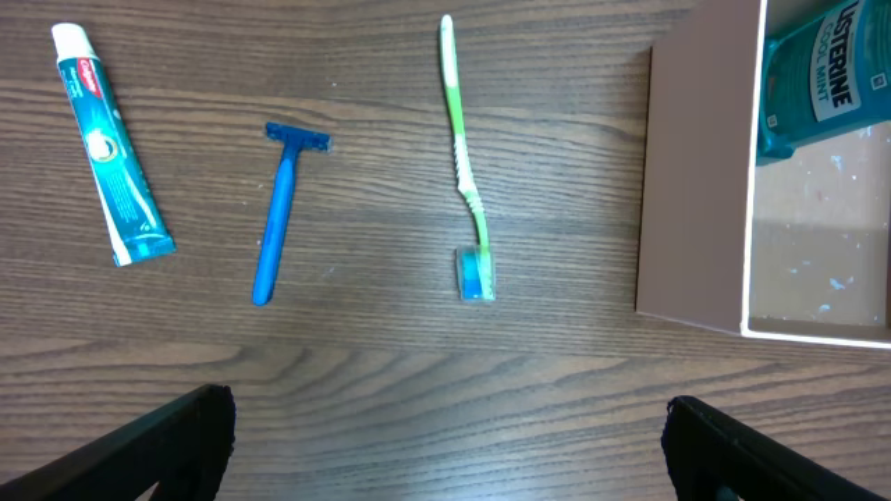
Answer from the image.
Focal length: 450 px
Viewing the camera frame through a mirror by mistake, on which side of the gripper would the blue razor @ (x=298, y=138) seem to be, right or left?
right

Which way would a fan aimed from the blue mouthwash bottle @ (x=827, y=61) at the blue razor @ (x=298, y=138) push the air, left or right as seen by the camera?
left

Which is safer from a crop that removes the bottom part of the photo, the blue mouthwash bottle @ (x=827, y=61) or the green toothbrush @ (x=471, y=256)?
the blue mouthwash bottle

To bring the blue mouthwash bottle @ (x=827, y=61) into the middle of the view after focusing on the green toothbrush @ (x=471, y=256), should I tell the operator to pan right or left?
right

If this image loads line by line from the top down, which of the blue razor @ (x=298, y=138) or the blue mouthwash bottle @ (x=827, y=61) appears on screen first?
the blue mouthwash bottle

